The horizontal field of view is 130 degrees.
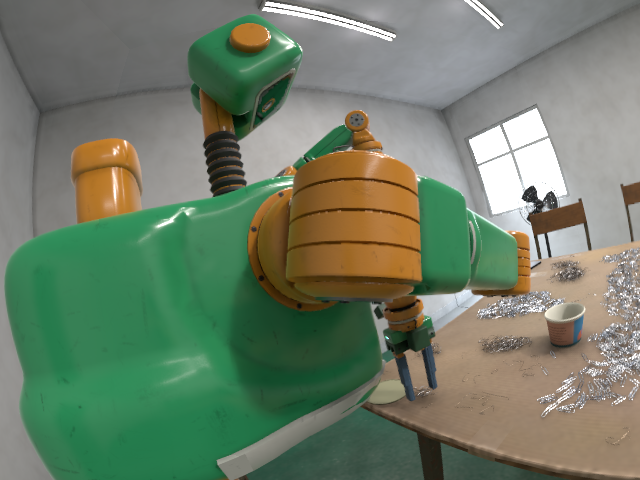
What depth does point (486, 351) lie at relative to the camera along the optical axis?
0.529m

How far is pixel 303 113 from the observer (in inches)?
102.14

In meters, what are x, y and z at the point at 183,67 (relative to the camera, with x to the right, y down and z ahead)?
(-1.103, -1.393, 1.794)

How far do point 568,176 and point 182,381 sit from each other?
13.161 feet

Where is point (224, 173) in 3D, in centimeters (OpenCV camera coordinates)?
(-10.5, -7.3, 29.2)

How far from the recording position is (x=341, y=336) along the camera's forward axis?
21.0 cm

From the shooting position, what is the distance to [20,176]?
112.9 centimetres

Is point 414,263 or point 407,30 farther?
point 407,30

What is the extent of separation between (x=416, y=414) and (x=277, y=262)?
0.429m

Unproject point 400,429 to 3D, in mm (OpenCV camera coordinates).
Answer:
(454, 1069, 1296)

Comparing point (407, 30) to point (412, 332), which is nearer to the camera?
point (412, 332)

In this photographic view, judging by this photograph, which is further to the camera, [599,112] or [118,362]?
[599,112]

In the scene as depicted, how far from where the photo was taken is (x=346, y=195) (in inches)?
4.92

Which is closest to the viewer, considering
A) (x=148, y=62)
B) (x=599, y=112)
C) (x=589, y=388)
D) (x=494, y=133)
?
(x=589, y=388)

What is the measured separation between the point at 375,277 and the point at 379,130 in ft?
10.778

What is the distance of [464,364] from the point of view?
523 millimetres

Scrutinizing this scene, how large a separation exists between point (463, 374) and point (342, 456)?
113.4 cm

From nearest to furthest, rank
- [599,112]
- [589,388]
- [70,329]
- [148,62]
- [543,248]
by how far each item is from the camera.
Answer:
[70,329]
[589,388]
[148,62]
[599,112]
[543,248]

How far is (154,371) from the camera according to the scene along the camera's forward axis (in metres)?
0.132

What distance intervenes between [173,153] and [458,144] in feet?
12.633

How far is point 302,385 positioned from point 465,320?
77.5cm

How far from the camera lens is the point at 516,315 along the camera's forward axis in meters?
0.653

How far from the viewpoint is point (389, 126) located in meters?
3.167
